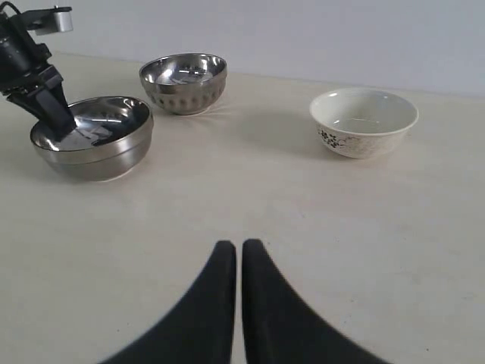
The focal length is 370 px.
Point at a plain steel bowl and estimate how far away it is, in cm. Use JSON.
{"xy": [199, 71], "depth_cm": 62.0}
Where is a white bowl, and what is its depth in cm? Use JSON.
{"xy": [362, 123], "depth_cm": 51.4}
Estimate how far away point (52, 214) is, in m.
0.409
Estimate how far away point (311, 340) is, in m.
0.065
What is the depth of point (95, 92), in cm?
69.1
